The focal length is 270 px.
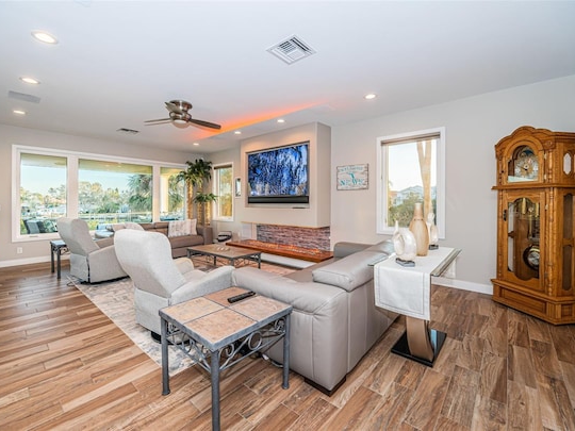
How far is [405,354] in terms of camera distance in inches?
88.3

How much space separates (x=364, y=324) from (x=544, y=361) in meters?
1.49

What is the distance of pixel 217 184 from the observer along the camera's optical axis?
7.72 metres

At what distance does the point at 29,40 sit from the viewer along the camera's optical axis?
2.31 m

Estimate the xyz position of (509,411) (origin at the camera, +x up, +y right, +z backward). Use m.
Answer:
(-1.20, 1.35, -1.69)

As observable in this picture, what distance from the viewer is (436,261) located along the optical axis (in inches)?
89.2

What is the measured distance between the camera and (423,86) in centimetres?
343

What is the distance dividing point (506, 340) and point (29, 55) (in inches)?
210

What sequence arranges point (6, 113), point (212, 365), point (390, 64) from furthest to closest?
point (6, 113) > point (390, 64) > point (212, 365)

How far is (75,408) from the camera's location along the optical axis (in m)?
1.62

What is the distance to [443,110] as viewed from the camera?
4.03m

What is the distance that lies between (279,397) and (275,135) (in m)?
4.57

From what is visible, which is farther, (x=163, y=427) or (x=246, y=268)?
(x=246, y=268)

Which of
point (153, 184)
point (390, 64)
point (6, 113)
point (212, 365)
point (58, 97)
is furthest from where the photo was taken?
point (153, 184)

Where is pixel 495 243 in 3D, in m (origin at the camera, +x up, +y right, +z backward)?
(-0.37, 2.79, -3.70)

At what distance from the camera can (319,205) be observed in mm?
4992

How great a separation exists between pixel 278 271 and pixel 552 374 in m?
3.51

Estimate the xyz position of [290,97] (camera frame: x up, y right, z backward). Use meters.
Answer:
(1.66, 0.02, -3.75)

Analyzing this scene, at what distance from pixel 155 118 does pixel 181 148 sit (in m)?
2.54

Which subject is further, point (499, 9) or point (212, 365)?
point (499, 9)

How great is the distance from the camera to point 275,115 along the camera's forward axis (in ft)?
15.0

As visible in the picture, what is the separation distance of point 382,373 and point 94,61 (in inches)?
155

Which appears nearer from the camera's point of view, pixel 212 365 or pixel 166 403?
pixel 212 365
